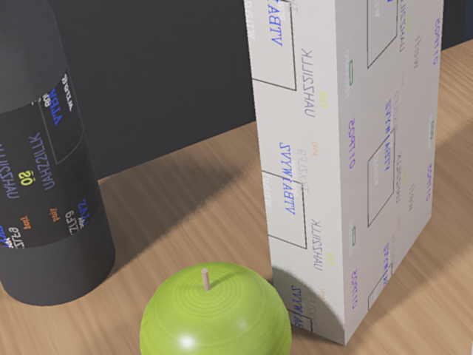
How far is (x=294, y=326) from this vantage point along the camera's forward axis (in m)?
0.408

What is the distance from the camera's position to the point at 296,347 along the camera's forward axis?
398 mm

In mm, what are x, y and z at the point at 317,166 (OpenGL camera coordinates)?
(31, 4, -336)

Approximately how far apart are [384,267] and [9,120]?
0.182 m

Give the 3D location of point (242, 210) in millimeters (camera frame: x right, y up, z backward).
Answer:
(3, -18, -473)

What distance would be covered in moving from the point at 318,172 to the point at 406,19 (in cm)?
7.0

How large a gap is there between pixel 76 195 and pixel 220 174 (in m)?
0.114

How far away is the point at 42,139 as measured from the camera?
375 mm

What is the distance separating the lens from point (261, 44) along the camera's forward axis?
0.314 meters

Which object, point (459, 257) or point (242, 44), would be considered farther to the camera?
point (242, 44)

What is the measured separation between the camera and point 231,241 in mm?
455

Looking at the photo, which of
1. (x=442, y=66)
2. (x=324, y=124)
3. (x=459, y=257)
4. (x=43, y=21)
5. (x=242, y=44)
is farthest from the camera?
(x=242, y=44)

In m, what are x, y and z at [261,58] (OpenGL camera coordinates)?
(0.009, 0.043, -0.318)

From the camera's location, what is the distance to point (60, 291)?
42.7 cm

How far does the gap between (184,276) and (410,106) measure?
120 mm

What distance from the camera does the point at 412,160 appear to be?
400 millimetres

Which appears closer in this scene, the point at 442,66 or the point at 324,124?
the point at 324,124

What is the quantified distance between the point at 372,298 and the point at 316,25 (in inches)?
6.33

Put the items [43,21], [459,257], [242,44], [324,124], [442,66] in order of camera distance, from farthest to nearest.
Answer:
[242,44], [442,66], [459,257], [43,21], [324,124]

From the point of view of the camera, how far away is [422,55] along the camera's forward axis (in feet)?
1.220

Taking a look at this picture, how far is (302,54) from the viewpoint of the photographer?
12.06 inches

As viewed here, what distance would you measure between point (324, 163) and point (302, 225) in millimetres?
39

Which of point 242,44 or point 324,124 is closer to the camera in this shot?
point 324,124
